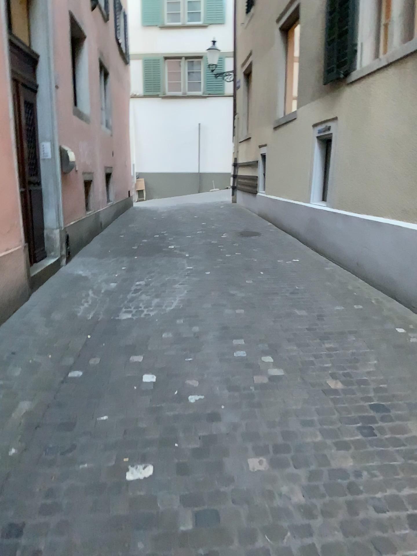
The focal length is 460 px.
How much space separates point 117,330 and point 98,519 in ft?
6.89

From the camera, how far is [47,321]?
3965mm

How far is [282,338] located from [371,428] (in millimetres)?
1254

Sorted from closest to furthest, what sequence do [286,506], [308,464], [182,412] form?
[286,506], [308,464], [182,412]

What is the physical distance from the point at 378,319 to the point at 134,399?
7.72 feet

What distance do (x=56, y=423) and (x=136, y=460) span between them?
1.92ft

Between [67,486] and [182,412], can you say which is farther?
[182,412]

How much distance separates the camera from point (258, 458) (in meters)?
2.23

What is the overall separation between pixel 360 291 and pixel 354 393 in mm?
2322

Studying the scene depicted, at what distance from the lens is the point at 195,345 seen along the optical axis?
3.57m

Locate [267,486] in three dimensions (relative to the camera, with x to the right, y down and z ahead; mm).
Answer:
(264, 953, 2049)

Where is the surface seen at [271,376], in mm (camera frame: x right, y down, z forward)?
(423, 688, 3055)

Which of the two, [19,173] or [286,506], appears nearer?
[286,506]

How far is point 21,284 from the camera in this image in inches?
162

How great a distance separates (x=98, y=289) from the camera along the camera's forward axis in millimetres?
4945

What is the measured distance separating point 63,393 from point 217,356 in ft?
3.62

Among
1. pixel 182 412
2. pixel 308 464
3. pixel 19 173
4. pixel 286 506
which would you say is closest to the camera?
pixel 286 506

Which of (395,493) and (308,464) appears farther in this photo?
(308,464)

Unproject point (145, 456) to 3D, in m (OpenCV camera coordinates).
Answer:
(-0.30, 0.90, 2.26)

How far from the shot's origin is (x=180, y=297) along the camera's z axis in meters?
4.72

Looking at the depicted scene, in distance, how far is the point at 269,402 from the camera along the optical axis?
2.74 m

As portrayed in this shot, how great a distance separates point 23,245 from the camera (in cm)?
427

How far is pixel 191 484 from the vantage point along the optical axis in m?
2.06
